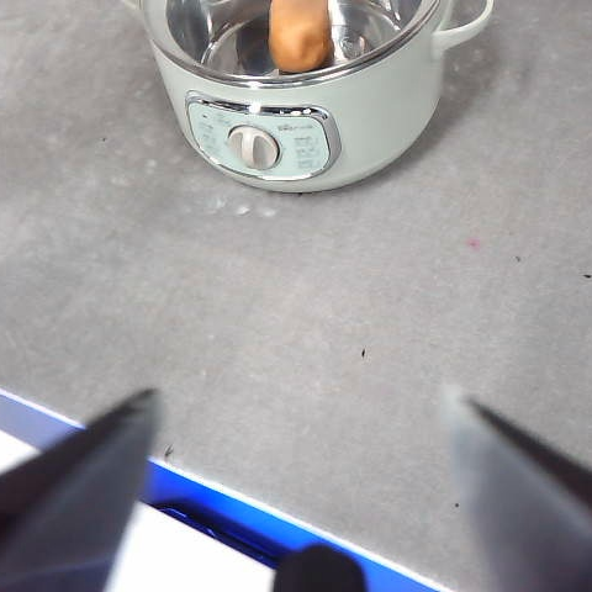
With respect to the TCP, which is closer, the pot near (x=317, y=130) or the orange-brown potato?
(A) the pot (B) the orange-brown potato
A
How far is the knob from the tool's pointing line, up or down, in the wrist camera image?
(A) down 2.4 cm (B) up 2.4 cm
B
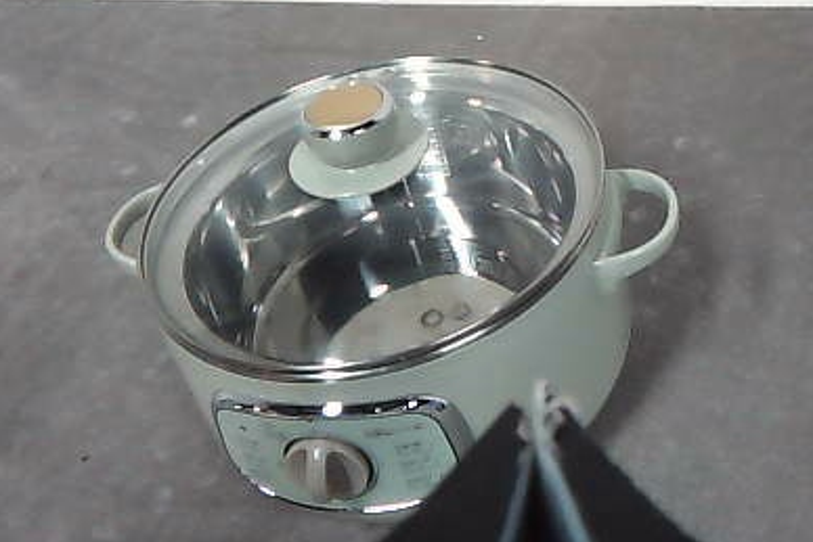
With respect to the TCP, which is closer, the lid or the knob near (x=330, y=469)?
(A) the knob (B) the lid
A
